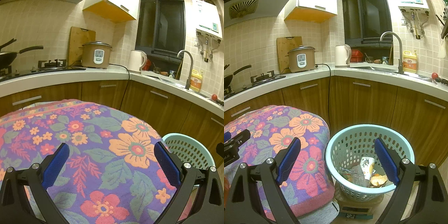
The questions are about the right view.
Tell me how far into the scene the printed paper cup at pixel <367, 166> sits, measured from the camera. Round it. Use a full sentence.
Measured from the camera, the printed paper cup at pixel <367, 166> is 0.37 m away.
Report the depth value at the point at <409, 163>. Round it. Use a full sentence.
From the lens, the point at <409, 163> is about 0.06 m away.
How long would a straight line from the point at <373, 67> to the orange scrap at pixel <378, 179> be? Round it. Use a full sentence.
distance from the point at <373, 67> to the orange scrap at pixel <378, 179> is roughly 1.03 m
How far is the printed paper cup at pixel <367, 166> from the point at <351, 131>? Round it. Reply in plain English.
Straight-line distance, the printed paper cup at pixel <367, 166> to the point at <351, 131>: 0.16 m.
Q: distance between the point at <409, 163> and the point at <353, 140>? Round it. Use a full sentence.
The real-world distance between the point at <409, 163> and the point at <353, 140> is approximately 0.35 m.
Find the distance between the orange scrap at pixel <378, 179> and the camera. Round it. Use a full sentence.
The camera sees the orange scrap at pixel <378, 179> at a depth of 0.35 m.
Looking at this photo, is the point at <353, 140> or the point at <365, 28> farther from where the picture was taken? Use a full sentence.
Of the point at <353, 140> and the point at <365, 28>, the more remote from the camera is the point at <365, 28>.
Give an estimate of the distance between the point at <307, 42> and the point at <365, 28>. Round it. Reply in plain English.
Straight-line distance, the point at <307, 42> to the point at <365, 28>: 0.78 m.
